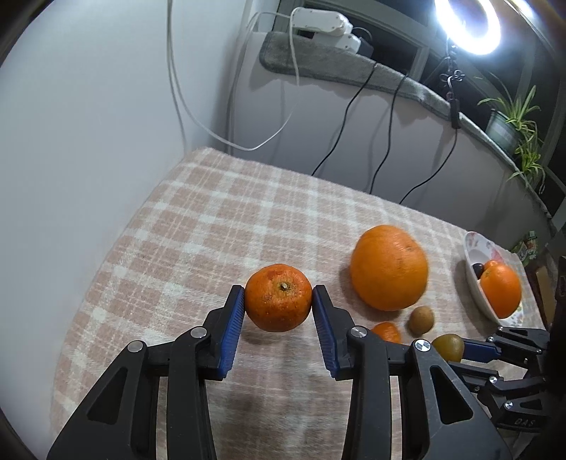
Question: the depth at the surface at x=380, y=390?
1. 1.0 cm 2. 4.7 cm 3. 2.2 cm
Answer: 2.

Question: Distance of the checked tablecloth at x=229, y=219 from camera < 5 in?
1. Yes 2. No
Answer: 2.

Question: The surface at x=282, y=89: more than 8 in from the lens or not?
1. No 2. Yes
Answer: 2.

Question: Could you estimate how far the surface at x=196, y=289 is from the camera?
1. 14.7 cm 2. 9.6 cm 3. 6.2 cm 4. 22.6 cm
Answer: 1.

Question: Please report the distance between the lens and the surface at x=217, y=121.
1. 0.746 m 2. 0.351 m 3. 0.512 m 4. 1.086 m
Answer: 2.

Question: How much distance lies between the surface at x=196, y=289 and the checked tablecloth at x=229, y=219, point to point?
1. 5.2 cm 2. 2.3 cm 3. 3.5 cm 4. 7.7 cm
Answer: 4.

